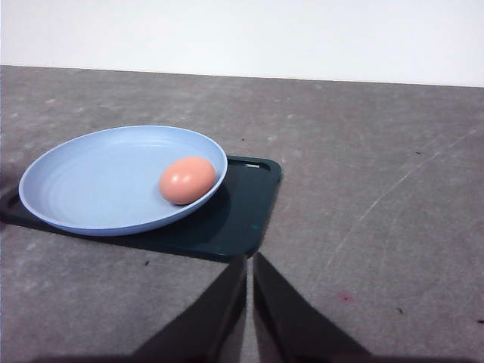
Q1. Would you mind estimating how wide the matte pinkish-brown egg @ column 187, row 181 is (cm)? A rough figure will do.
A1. about 6 centimeters

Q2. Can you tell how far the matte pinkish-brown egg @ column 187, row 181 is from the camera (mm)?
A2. about 312 millimeters

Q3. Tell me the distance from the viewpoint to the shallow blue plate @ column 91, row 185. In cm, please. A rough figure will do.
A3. about 36 centimeters

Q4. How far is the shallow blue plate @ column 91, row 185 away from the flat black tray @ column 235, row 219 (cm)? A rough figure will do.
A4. about 16 centimeters

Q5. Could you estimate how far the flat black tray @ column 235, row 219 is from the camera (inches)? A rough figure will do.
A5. about 13 inches

